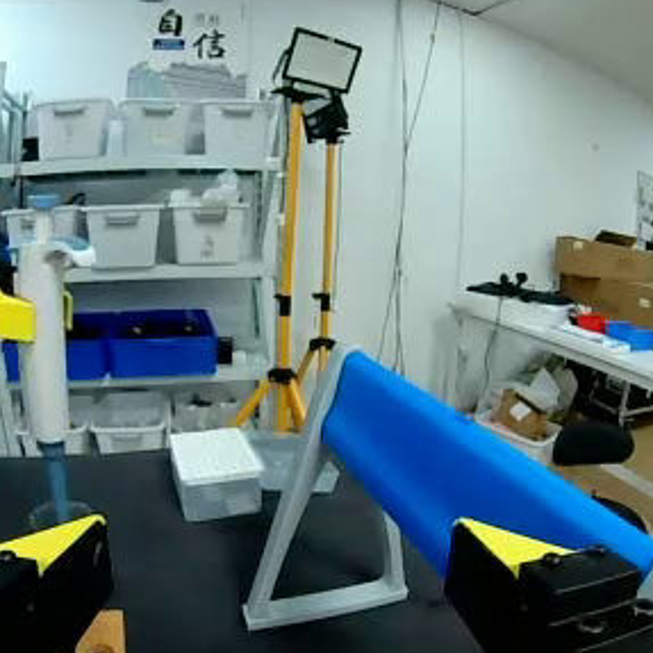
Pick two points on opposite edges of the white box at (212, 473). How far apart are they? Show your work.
Real size: about 10.6 cm
Opposite edges: (177, 479), (262, 467)
Size in the image = sqrt((262 - 177)^2 + (479 - 467)^2) = 86 px
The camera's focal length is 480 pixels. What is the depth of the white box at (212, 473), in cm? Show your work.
Depth = focal length * real size / size in the image = 480 * 10.6 / 86 = 59.2 cm
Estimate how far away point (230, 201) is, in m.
1.621
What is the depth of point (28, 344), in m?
0.245
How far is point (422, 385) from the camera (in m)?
2.861
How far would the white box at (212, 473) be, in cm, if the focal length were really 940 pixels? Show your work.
Depth = focal length * real size / size in the image = 940 * 10.6 / 86 = 115.9 cm
